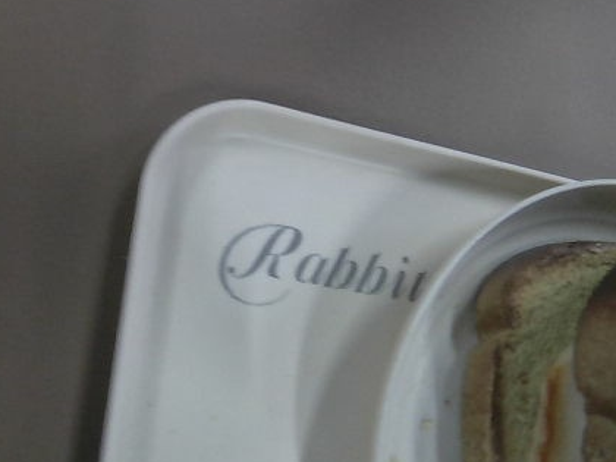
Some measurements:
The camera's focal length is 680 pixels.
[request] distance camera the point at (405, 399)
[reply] The z-distance from the camera to the point at (405, 399) is 23.8 centimetres.
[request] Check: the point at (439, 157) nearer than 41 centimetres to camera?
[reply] yes
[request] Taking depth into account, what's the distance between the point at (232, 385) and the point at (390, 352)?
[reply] The Euclidean distance from the point at (232, 385) to the point at (390, 352) measures 5.7 centimetres.
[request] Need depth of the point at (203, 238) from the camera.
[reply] From where the picture was taken, the point at (203, 238) is about 21.7 centimetres away.
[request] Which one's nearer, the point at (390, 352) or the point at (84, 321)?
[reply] Of the two, the point at (390, 352) and the point at (84, 321), the one nearest the camera is the point at (84, 321).
